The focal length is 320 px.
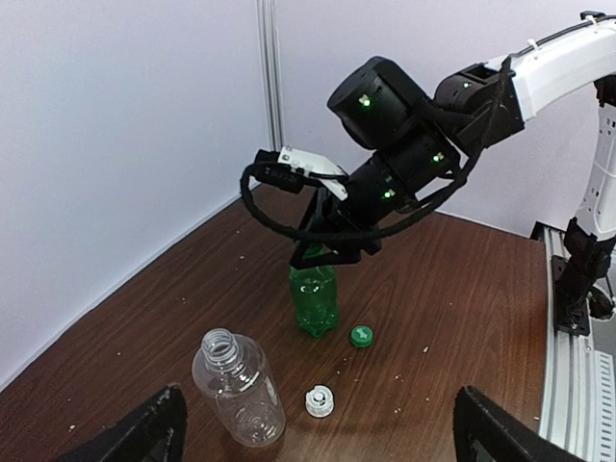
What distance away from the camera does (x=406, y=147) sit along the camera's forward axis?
27.2 centimetres

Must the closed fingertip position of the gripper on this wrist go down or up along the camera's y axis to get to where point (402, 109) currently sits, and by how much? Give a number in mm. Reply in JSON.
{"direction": "up", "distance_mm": 162}

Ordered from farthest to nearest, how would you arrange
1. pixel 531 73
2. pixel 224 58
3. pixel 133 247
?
pixel 224 58 → pixel 133 247 → pixel 531 73

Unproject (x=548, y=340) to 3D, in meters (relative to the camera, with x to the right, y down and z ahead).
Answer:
(0.355, 0.152, 0.392)

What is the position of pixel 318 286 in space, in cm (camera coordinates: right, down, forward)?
(0.2, 5.4, 38.1)

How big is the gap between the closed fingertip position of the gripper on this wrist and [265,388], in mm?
184

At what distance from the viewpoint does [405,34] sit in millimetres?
565

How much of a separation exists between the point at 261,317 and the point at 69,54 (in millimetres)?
527

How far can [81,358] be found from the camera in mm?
397

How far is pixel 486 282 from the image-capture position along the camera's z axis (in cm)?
50.7

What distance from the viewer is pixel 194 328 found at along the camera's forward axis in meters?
0.457

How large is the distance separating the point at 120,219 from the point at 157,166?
128mm

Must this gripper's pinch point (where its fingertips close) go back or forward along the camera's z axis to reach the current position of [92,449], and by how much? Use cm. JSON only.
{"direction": "back", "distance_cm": 4.2}

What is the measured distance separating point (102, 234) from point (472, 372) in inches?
25.10

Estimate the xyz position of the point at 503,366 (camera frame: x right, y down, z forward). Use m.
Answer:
(0.259, 0.173, 0.373)

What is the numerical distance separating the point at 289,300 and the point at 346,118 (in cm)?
32.1

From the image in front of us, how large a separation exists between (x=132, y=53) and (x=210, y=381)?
21.72 inches

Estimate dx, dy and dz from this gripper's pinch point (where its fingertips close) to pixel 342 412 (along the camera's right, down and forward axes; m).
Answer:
(0.030, 0.151, 0.255)

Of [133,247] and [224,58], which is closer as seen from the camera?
[133,247]

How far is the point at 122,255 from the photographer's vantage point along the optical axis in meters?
0.551

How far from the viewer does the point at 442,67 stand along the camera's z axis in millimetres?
566

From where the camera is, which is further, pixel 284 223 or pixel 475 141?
pixel 284 223

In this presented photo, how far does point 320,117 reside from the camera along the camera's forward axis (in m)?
0.787

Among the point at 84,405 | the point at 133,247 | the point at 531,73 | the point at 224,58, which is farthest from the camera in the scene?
the point at 224,58

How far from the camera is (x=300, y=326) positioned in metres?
0.437

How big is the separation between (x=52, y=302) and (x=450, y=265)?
0.716 meters

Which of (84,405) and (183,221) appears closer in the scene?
(84,405)
